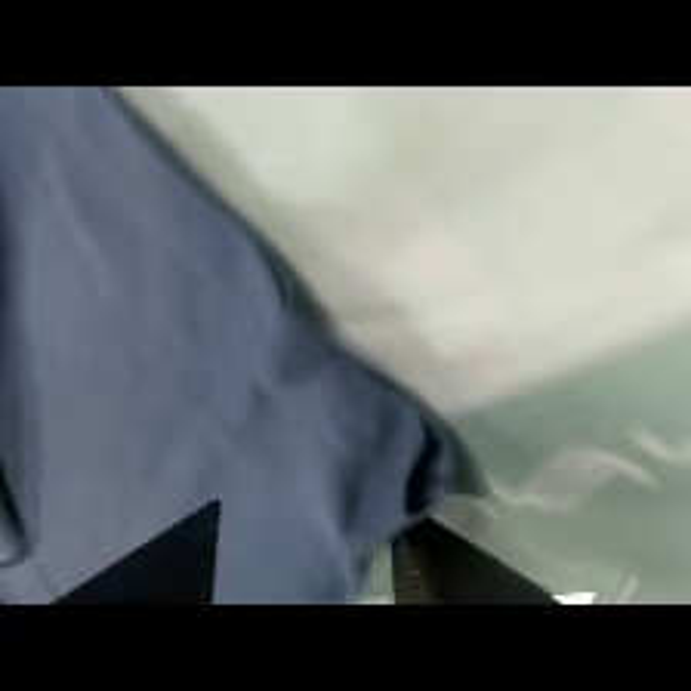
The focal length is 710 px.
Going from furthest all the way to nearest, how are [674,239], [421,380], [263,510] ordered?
[263,510] → [421,380] → [674,239]

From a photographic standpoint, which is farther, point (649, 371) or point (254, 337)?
point (254, 337)

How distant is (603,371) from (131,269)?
0.135 meters

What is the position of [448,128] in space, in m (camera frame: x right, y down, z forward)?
(0.026, -0.045, 0.123)

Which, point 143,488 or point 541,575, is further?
point 143,488

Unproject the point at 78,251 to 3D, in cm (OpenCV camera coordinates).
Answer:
(-6.9, -4.2, 22.2)

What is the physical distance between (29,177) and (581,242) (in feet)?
0.561

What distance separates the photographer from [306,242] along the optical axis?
0.518 ft

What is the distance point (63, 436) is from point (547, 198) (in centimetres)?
23.7

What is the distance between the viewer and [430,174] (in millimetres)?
130

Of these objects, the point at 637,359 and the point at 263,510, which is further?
the point at 263,510

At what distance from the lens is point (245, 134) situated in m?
0.154

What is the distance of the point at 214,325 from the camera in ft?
0.635

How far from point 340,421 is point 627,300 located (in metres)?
0.076

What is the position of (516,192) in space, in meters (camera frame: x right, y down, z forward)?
(0.037, -0.033, 0.121)

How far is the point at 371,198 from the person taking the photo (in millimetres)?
141

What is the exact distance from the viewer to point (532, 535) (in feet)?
0.512

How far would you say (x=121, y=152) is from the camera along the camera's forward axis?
7.25 inches

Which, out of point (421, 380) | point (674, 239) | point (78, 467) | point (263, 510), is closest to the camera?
point (674, 239)

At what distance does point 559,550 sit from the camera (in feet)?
0.502

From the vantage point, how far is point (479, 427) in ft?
0.495

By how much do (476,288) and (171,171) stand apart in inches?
3.32

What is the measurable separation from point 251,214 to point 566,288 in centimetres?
7.5
